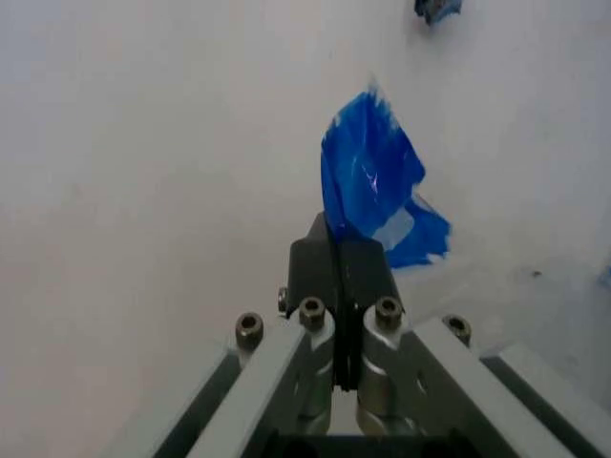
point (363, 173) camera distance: 12.9 centimetres.
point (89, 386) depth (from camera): 47.7 centimetres.
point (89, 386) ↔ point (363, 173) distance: 53.9 centimetres.
